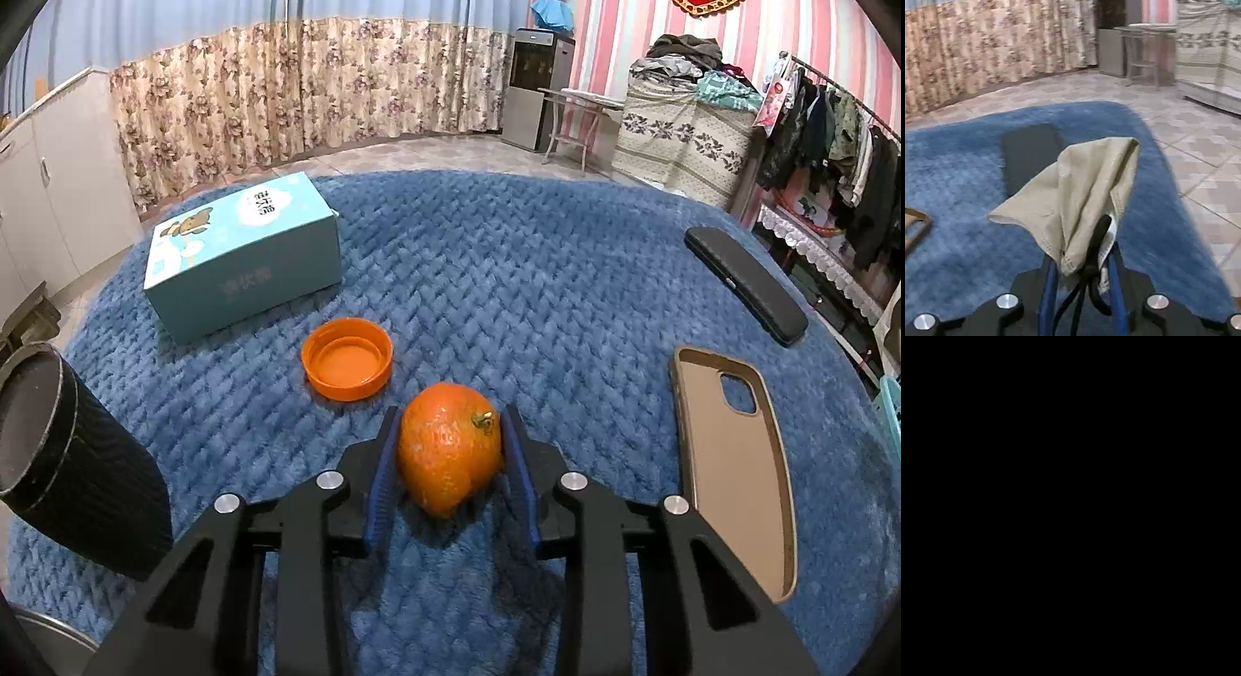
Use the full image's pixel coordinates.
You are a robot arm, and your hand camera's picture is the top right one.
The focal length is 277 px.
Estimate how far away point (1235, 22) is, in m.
1.386
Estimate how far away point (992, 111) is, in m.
2.014
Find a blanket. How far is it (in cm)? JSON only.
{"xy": [946, 206], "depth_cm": 28.8}
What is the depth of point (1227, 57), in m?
1.558
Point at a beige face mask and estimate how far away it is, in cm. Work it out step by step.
Pixel: (1080, 189)
Opposite edges: (1037, 244), (1137, 159)
Size in the image = sqrt((1137 - 1037)^2 + (244 - 159)^2) = 131 px
Real size: about 6.3 cm
Depth = focal length * real size / size in the image = 277 * 6.3 / 131 = 13.3 cm
